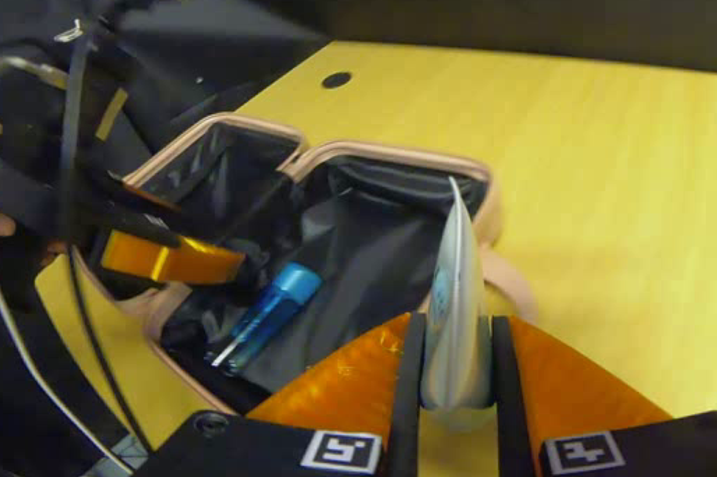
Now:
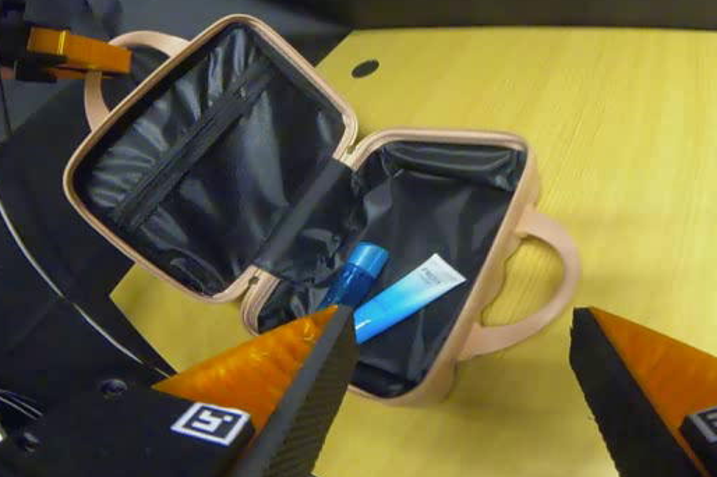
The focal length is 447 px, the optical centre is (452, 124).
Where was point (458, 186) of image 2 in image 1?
[409, 213]
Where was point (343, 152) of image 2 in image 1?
[288, 163]
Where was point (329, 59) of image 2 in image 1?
[302, 67]
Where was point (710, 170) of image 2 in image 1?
[702, 218]
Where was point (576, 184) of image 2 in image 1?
[548, 223]
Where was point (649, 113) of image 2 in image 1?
[637, 151]
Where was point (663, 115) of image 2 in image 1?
[653, 153]
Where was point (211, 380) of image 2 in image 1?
on the gripper
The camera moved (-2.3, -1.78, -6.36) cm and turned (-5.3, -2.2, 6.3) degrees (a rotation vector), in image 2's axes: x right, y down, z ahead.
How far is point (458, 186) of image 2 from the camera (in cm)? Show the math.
Same point in image 1: (409, 213)
Lens distortion: too large to triangulate
Estimated depth ≈ 50.0 cm
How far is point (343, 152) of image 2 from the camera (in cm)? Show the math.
Same point in image 1: (288, 163)
Lens distortion: too large to triangulate
Estimated depth ≈ 52.8 cm
